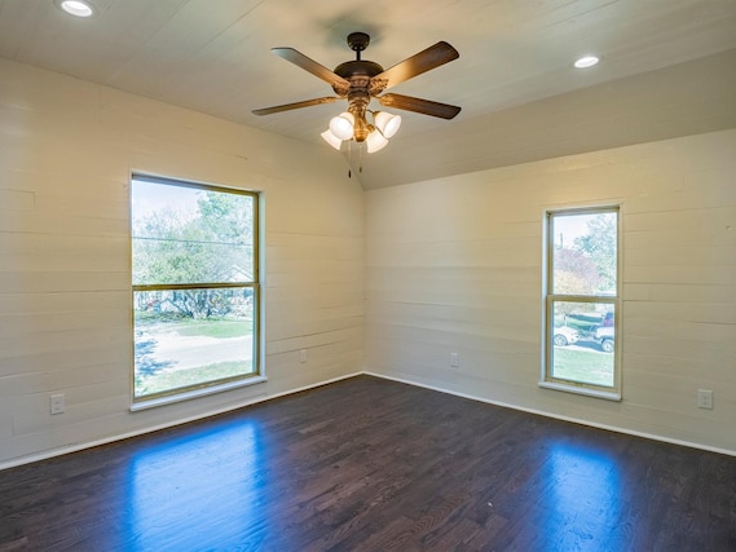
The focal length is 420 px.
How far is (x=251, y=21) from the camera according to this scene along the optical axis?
7.21 feet

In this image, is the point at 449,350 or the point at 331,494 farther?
the point at 449,350

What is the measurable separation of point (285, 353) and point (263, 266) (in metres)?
0.92

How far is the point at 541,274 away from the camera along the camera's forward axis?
3.88 metres

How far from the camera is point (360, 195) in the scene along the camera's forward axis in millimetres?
5137

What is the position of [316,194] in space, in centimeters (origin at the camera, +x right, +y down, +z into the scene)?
(-57, -89, 458)

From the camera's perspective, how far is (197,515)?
7.22 feet

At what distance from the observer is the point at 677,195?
323 centimetres

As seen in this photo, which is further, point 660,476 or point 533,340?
point 533,340

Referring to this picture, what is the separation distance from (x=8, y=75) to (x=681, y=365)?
198 inches

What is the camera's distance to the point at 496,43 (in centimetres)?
246

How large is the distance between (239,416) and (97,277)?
1.63 metres

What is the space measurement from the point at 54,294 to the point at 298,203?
7.54ft

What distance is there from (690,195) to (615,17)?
162cm

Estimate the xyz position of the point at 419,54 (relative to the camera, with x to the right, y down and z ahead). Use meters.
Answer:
(0.22, -0.97, 1.86)

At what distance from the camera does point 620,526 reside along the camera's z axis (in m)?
2.22

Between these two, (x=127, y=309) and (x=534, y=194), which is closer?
(x=127, y=309)

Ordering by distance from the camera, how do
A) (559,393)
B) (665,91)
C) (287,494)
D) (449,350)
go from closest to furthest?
(287,494), (665,91), (559,393), (449,350)

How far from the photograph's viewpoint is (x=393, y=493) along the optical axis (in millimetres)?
2477

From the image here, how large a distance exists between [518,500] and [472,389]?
1889mm

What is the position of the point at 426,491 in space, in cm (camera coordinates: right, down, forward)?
(34, 127, 251)

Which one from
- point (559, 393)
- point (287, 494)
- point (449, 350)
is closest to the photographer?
point (287, 494)

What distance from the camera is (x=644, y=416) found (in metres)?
3.38
